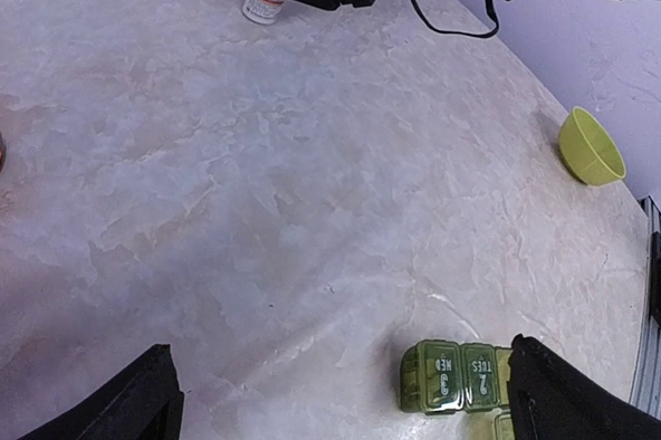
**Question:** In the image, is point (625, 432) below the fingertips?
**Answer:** Yes

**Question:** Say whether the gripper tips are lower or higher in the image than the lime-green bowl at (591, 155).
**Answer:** Lower

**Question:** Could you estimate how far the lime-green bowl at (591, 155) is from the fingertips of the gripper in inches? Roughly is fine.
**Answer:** Approx. 17 inches

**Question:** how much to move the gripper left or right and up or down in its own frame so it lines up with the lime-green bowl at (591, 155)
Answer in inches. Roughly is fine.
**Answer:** Right 12 inches, down 3 inches

